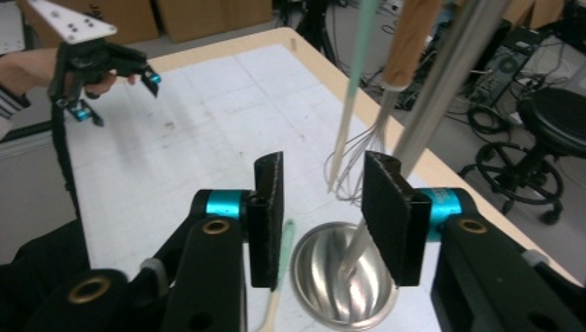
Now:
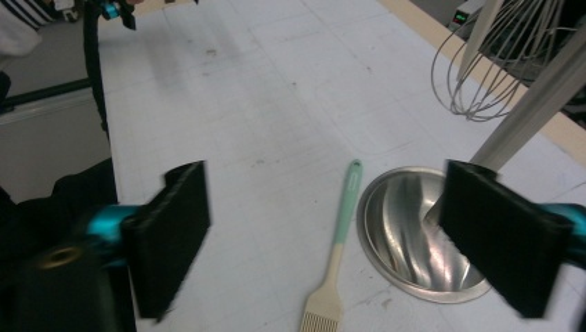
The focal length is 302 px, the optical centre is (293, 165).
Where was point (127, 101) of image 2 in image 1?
[95, 175]
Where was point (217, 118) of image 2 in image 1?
[176, 188]
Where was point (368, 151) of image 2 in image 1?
[300, 210]
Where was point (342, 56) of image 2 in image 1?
[280, 125]
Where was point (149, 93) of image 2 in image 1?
[115, 167]
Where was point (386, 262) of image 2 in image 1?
[312, 303]
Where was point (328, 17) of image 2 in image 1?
[269, 88]
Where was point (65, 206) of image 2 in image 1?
[33, 272]
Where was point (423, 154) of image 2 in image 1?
[343, 210]
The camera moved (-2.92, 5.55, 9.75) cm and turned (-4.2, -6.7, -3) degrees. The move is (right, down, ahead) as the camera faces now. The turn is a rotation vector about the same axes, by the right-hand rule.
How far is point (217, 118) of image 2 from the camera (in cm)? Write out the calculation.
Match in image 1: (176, 188)
Lens distortion: small
Corrected for the turn = (176, 188) rotated by (4.2, 6.7, 3) degrees = (215, 160)
Shift in y = 160 - 118 = 42 px
Pixels from centre = 160 - 165 = -5 px
Depth = (focal length * move down - pixels from centre * move ahead) / shift = (302 * 5.55 - (-5) * 9.75) / 42 = (1676.1 - (-48.75)) / 42 = 1724.85 / 42 = 41.1 cm
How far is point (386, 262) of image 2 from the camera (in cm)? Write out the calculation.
Match in image 1: (312, 303)
Lens distortion: small
Corrected for the turn = (312, 303) rotated by (4.2, 6.7, 3) degrees = (340, 280)
Shift in x = 340 - 386 = -46 px
Pixels from centre = 340 - 293 = 47 px
Depth = (focal length * move right - pixels from centre * move ahead) / shift = (302 * (-2.92) - 47 * 9.75) / (-46) = (-881.84 - 458.25) / (-46) = -1340.09 / (-46) = 29.1 cm
